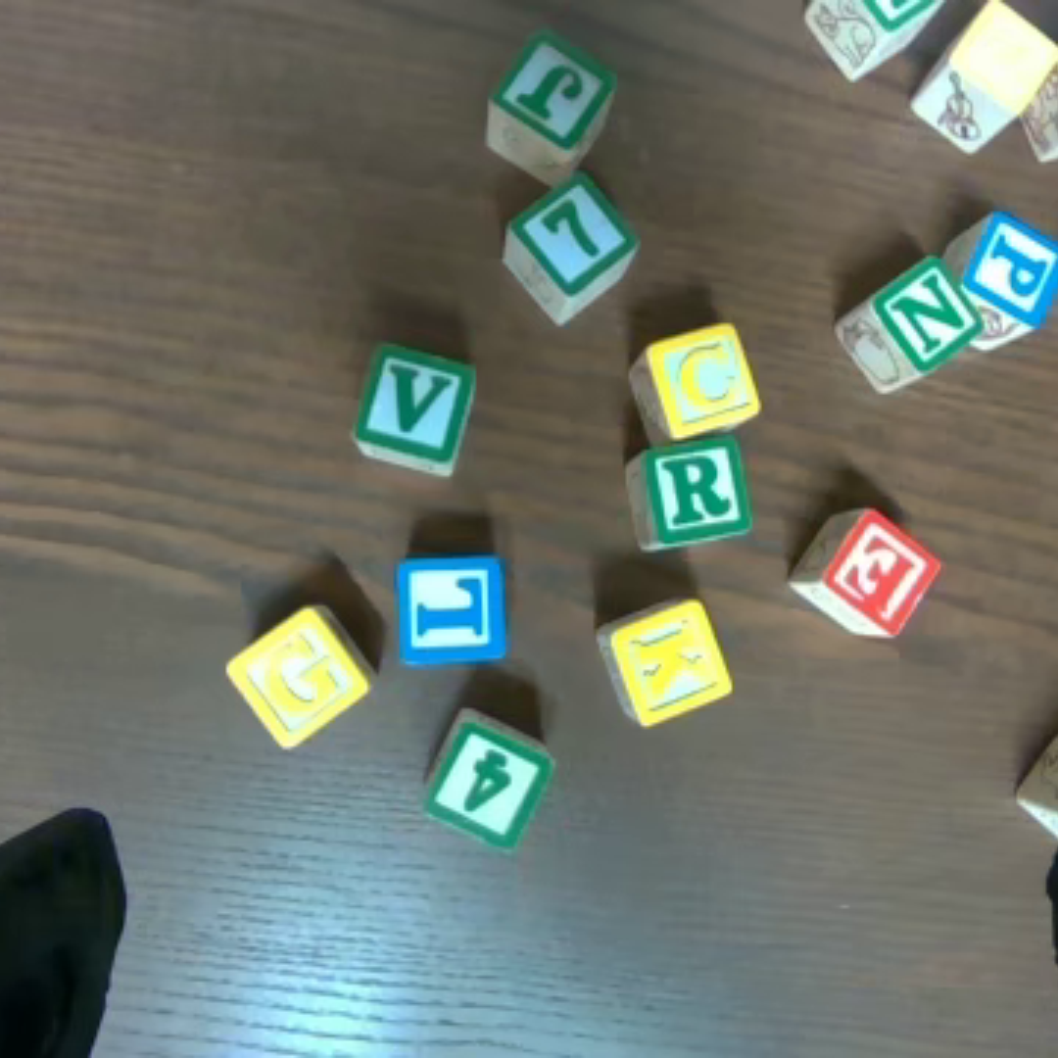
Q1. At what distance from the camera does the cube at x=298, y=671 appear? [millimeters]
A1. 271 millimeters

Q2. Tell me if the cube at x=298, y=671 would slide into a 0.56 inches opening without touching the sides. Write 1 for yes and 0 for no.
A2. 0

